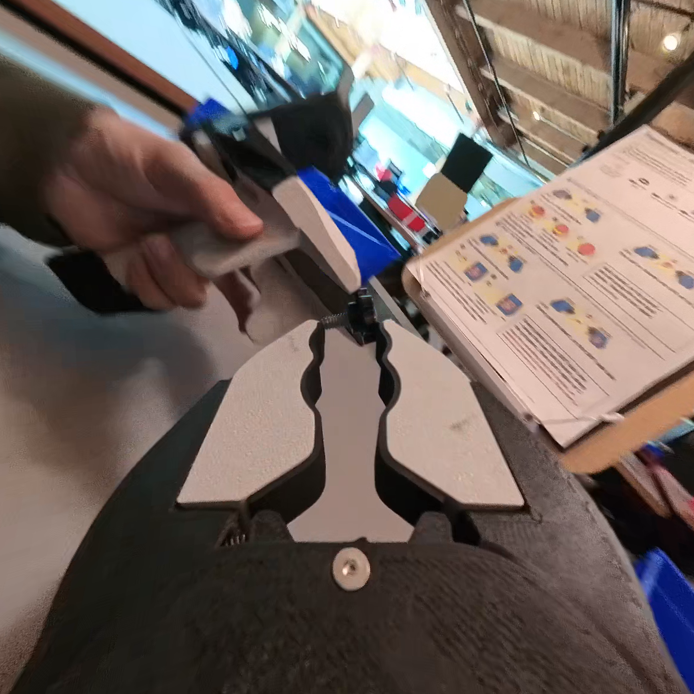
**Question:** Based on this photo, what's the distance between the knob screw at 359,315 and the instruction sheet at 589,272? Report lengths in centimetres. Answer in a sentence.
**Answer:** Measured in 3D, the distance from the knob screw at 359,315 to the instruction sheet at 589,272 is 40.8 centimeters.

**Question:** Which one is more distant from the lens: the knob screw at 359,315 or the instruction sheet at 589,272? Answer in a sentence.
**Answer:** Depth comparison of the knob screw at 359,315 and the instruction sheet at 589,272: the farther is the instruction sheet.

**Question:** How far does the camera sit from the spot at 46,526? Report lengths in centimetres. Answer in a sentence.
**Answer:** The image puts the spot at 46,526 at a depth of 13.2 centimeters.

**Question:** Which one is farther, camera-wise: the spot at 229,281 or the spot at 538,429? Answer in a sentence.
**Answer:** Between the spot at 229,281 and the spot at 538,429, the more distant from the lens is the spot at 538,429.

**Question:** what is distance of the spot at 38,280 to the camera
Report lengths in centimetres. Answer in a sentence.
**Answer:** Looking through the camera, the spot at 38,280 is about 20.1 centimeters away.

